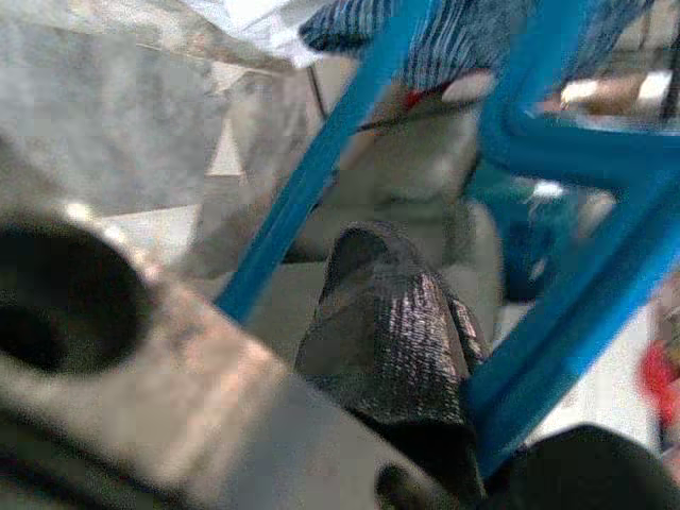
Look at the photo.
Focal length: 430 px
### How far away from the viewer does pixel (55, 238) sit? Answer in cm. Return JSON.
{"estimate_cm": 5.2}

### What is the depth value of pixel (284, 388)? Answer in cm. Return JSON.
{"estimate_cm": 6.3}

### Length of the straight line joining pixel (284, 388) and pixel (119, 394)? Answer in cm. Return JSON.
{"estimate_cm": 2.2}

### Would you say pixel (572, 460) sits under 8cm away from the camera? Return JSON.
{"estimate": true}

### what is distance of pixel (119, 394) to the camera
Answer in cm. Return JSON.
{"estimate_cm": 5.4}

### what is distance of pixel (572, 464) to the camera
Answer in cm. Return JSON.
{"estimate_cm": 6.0}

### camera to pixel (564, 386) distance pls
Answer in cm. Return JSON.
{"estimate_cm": 6.8}

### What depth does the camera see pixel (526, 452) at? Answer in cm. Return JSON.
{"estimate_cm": 6.2}

